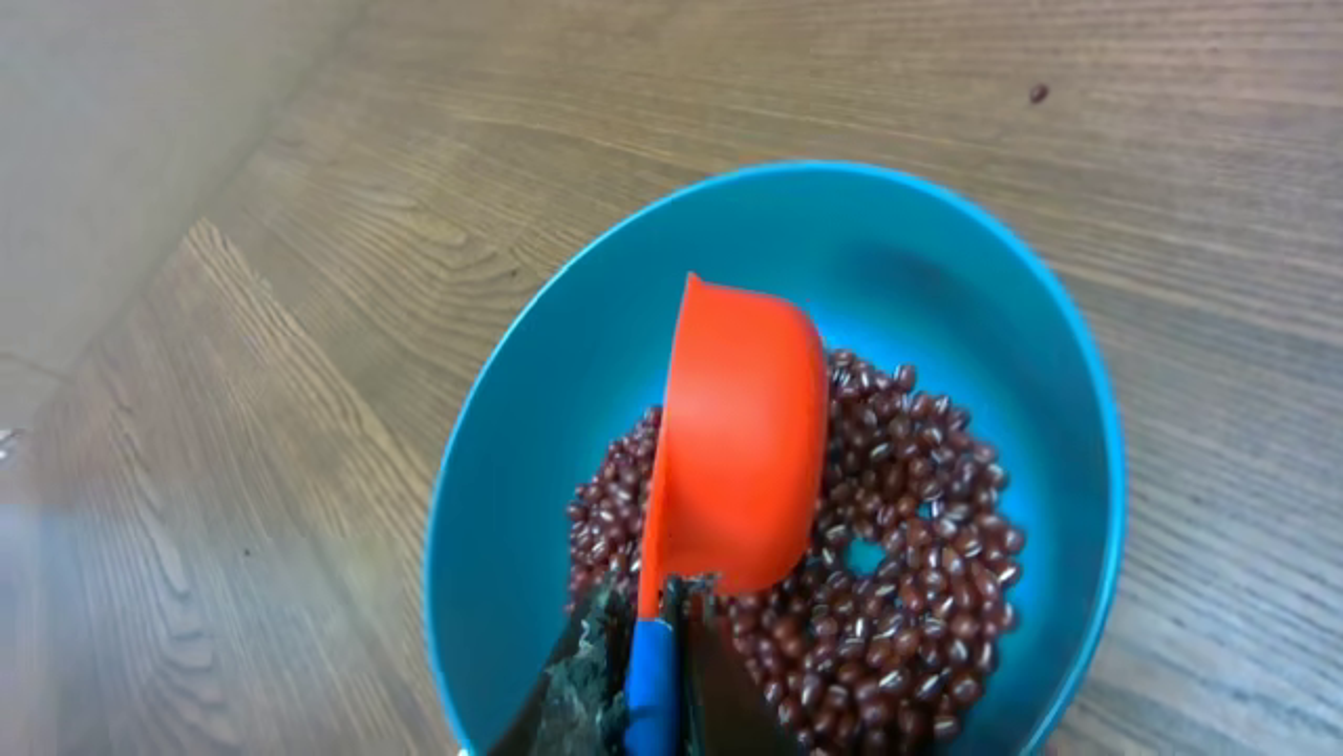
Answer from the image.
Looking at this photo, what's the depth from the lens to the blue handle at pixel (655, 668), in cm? 7.1 centimeters
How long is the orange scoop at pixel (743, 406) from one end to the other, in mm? 54 millimeters
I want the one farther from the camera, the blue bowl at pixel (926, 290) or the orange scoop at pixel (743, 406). the blue bowl
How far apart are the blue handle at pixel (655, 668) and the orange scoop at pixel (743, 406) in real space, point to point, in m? 0.052 meters
